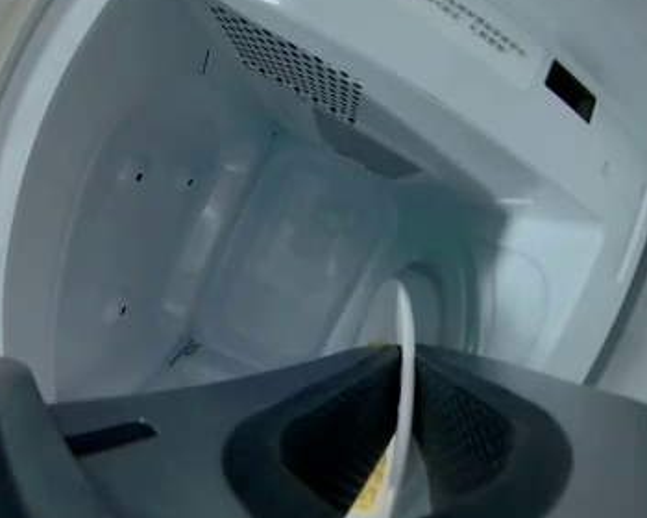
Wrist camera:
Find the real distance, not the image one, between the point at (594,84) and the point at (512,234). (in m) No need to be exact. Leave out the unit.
0.08
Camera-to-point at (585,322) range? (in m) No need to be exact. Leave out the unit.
0.08
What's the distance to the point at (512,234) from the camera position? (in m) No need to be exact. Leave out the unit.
0.12
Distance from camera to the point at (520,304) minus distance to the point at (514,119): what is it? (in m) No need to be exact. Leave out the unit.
0.04
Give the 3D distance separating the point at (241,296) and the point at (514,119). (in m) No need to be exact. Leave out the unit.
0.35
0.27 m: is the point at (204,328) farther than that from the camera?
Yes
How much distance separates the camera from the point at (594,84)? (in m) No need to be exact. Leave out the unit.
0.05
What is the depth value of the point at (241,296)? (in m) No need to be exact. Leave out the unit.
0.36
